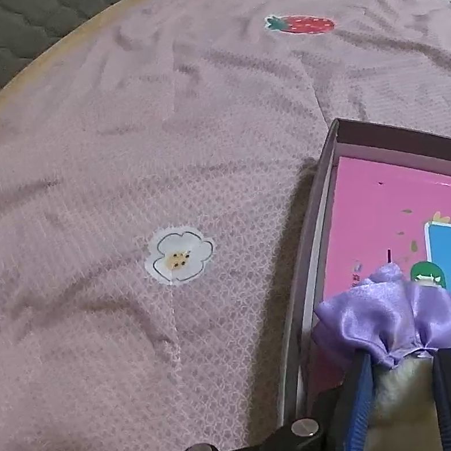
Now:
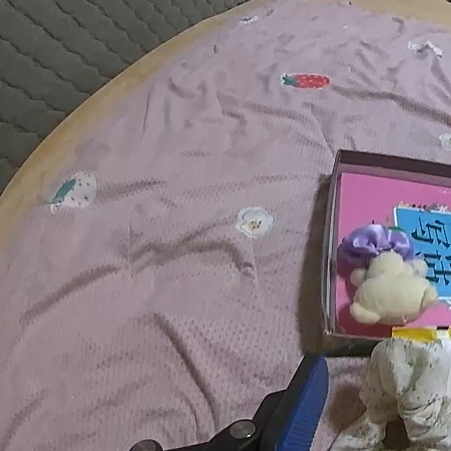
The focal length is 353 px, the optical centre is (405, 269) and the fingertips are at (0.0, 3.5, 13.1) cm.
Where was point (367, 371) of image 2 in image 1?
out of view
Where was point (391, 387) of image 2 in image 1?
out of view
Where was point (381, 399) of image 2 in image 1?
out of view
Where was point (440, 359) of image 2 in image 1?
out of view
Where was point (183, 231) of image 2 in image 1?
[64, 276]
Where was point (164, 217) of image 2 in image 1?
[43, 249]
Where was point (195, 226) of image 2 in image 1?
[81, 268]
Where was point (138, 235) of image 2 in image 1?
[14, 279]
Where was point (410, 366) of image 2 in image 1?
out of view
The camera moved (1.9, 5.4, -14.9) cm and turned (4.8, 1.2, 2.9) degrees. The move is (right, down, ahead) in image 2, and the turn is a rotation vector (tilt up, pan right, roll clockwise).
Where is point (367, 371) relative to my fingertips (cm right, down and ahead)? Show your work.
Match in image 1: out of view, so can't triangulate
Depth ≈ 20.7 cm
Right of the camera ≈ -2.3 cm
Down from the camera ≈ 6.2 cm
Offset = (right, down, depth) - fingertips = (-2.3, 6.2, 20.7) - (0.0, 3.5, 13.1) = (-2.3, 2.7, 7.6) cm
Between the fingers? no
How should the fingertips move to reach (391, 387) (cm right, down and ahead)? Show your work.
Match in image 1: out of view, so can't triangulate
Depth ≈ 19.1 cm
Right of the camera ≈ -0.8 cm
Down from the camera ≈ 6.6 cm
Offset = (right, down, depth) - fingertips = (-0.8, 6.6, 19.1) - (0.0, 3.5, 13.1) = (-0.8, 3.1, 6.0) cm
Between the fingers? no
